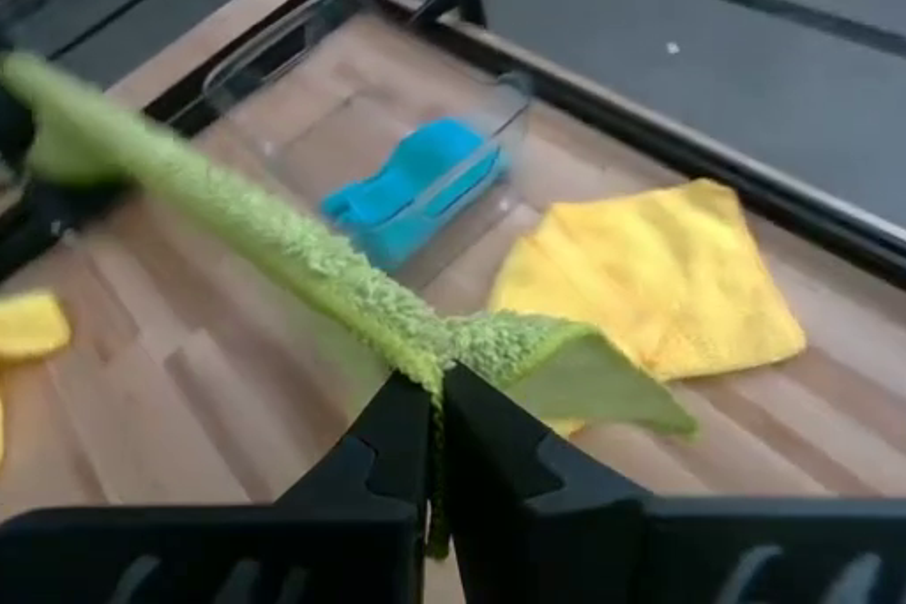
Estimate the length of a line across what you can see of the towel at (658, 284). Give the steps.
True size ≈ 17.6 cm
Endpoints: (510, 309), (765, 267)
Apparent size = √((765 − 510)² + (309 − 267)²) = 258 px
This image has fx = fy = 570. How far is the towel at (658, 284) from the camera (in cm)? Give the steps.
Depth = focal length × true size ÷ apparent size = 570 × 17.6 ÷ 258 = 38.9 cm
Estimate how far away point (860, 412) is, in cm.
34.0
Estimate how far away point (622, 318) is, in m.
0.39
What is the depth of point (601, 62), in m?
1.79
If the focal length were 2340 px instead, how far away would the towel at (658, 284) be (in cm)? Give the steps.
Depth = focal length × true size ÷ apparent size = 2340 × 17.6 ÷ 258 = 159.6 cm
